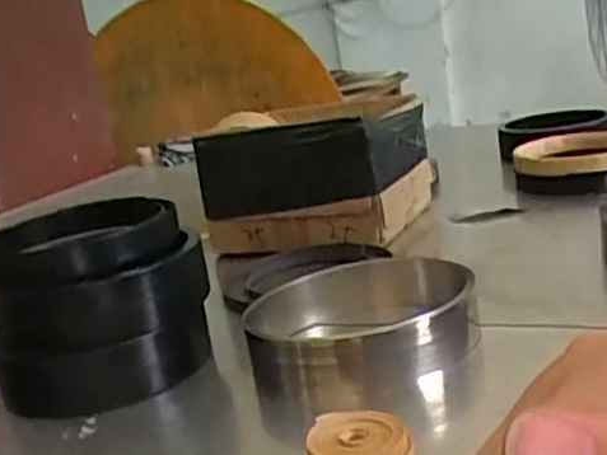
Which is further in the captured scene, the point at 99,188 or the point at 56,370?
the point at 99,188

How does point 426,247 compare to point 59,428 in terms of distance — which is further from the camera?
point 426,247

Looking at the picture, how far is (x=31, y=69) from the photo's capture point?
1691 millimetres

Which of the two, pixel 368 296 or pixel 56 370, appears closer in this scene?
pixel 56 370

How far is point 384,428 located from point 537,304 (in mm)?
289

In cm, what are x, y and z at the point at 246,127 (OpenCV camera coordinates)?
(-7.1, -12.3, 95.2)

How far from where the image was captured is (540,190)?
42.33 inches

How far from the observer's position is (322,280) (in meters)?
0.699

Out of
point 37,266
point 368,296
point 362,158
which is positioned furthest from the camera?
point 362,158

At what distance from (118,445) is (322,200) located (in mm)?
474

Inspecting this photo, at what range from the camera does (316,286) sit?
0.697 m

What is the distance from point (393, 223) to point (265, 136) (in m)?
0.188

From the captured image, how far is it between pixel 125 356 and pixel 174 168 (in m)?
1.355

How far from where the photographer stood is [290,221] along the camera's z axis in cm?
94.7

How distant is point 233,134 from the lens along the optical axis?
0.962 metres

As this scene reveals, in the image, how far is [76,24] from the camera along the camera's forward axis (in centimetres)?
196.0

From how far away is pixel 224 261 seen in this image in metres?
0.992

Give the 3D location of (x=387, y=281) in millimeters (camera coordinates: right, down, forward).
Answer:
(77, 50, 715)

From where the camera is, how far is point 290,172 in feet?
3.143

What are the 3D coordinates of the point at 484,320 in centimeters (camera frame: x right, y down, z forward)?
(15.3, 7.9, 65.7)

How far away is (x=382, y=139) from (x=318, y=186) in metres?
0.097

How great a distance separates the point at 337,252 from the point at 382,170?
152 mm

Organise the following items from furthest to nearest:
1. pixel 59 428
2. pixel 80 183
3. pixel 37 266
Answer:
pixel 80 183, pixel 37 266, pixel 59 428
